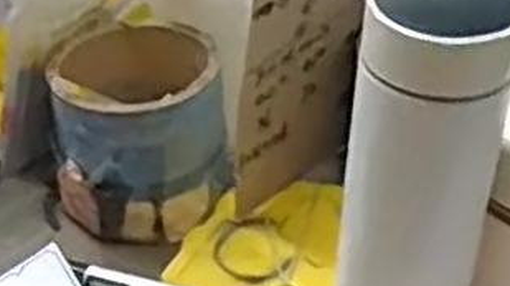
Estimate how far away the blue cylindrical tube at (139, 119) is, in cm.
68.7
